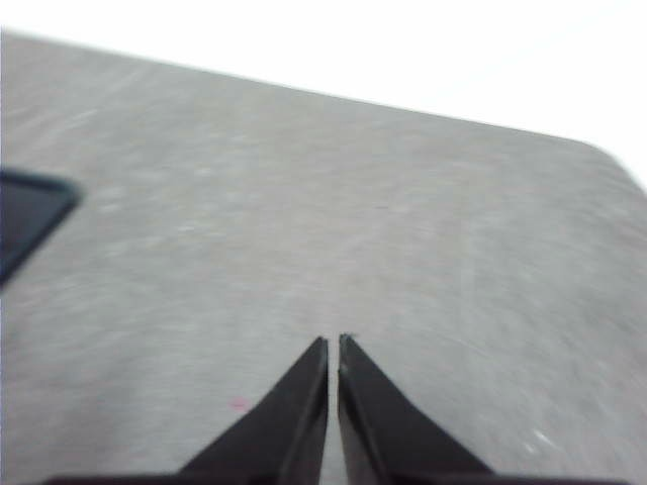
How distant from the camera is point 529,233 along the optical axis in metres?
0.490

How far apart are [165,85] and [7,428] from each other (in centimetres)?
49.4

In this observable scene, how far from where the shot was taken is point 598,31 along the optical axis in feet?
2.053

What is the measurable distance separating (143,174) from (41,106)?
0.179 metres

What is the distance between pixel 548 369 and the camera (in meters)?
0.342

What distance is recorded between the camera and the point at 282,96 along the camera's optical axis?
66.7 cm

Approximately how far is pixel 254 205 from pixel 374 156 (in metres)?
0.197

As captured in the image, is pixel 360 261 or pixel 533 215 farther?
pixel 533 215

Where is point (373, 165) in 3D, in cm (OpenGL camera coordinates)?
(5.0, 9.2, -55.0)

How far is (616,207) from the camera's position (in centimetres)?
57.6

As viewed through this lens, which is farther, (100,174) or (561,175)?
(561,175)

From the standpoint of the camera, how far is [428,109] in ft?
2.323

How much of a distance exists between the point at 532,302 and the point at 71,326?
358 mm

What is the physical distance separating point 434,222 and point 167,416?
31.4 centimetres

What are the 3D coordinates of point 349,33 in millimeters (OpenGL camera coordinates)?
(24, 293, -647)

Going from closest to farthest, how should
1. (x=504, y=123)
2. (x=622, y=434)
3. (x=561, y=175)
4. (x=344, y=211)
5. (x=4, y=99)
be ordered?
1. (x=622, y=434)
2. (x=344, y=211)
3. (x=4, y=99)
4. (x=561, y=175)
5. (x=504, y=123)

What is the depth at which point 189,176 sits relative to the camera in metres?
0.458

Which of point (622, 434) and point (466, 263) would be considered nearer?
point (622, 434)

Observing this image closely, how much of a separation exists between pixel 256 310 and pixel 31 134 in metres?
0.322

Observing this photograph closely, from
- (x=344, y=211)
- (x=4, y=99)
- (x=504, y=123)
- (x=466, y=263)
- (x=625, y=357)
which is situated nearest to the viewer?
(x=625, y=357)

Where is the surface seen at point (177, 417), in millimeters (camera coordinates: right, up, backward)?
(-88, -101, -262)

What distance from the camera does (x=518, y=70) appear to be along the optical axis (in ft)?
2.180

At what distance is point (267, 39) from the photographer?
2.159ft
